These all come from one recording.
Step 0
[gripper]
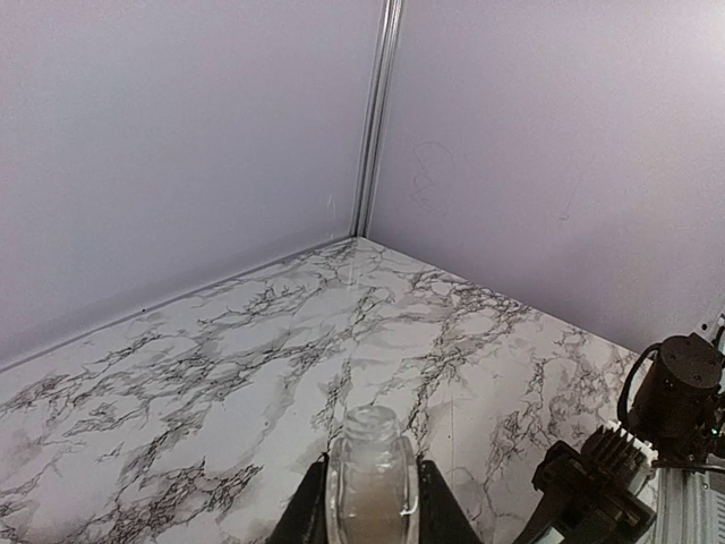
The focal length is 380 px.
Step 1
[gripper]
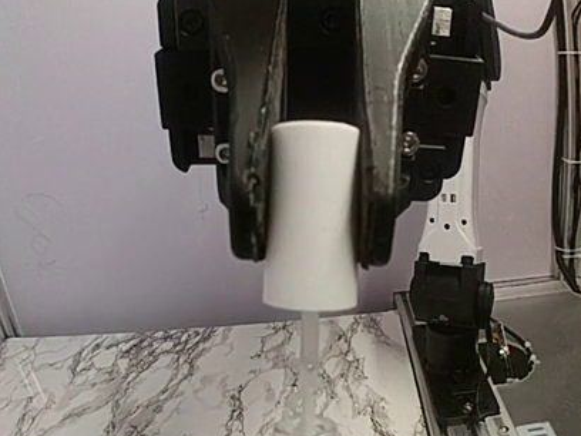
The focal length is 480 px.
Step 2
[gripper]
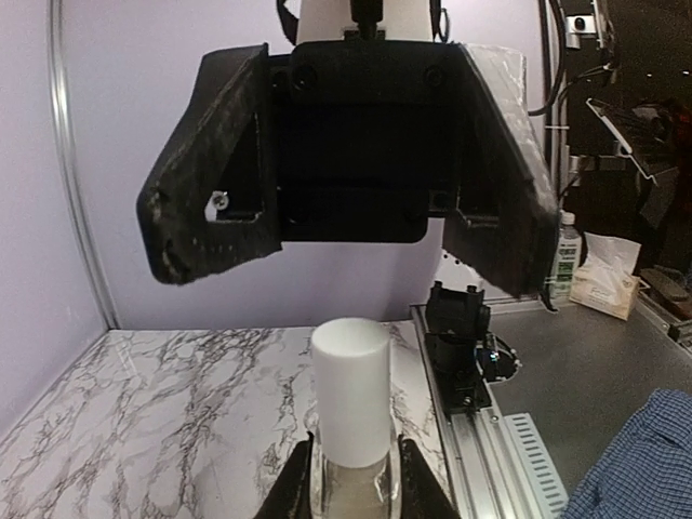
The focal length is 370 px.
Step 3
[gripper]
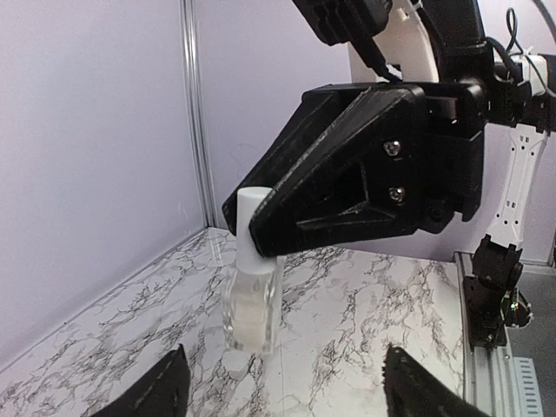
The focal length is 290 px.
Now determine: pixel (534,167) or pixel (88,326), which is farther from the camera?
pixel (88,326)
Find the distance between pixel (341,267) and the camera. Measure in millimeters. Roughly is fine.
636
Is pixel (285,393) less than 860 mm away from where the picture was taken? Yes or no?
yes
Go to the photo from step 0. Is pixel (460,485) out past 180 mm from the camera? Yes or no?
yes
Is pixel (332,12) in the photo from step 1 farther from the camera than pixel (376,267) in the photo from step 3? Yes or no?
no
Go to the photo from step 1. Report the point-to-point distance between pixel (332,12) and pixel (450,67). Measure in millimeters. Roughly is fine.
43
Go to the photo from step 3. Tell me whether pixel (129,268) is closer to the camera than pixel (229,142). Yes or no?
yes
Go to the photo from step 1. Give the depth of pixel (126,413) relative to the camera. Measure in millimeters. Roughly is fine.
534
